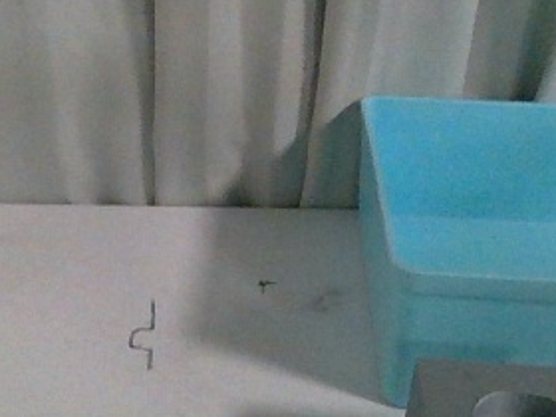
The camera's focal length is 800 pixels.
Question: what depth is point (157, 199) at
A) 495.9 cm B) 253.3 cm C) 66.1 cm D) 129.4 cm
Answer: C)

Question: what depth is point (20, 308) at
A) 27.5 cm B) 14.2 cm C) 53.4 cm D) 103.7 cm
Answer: C)

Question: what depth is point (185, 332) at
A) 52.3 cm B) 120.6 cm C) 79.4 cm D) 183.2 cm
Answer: A)

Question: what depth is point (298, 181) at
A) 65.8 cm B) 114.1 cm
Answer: A)

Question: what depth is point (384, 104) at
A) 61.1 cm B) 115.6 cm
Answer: A)

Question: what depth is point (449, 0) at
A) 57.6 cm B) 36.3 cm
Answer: A)

